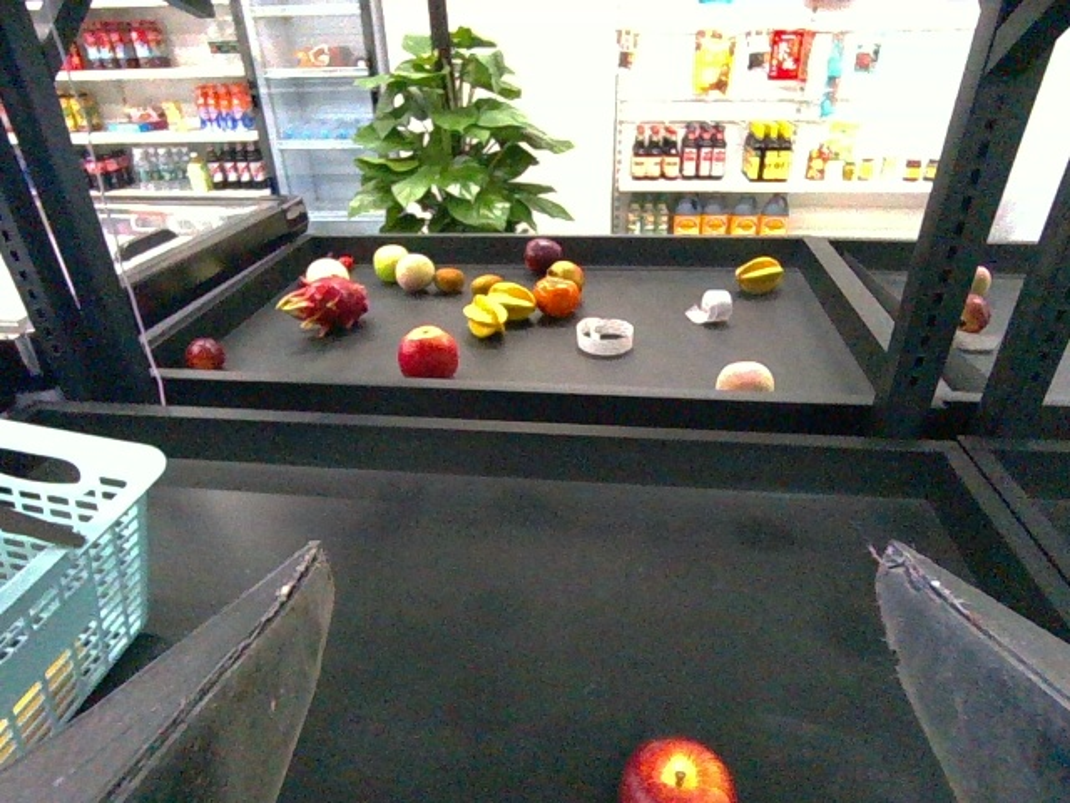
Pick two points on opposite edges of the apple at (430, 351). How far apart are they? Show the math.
Actual span: about 9.1 cm
Edges: (398, 351), (457, 351)
Apparent span = 457 - 398 = 59 px
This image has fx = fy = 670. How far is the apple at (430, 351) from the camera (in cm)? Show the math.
Distance = focal length * actual span / apparent span = 670 * 9.1 / 59 = 103.3 cm
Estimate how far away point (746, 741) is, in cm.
52.1
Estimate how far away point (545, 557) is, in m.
0.706
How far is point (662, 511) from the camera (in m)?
0.766
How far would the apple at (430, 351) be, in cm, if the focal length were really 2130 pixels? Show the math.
Distance = focal length * actual span / apparent span = 2130 * 9.1 / 59 = 328.5 cm
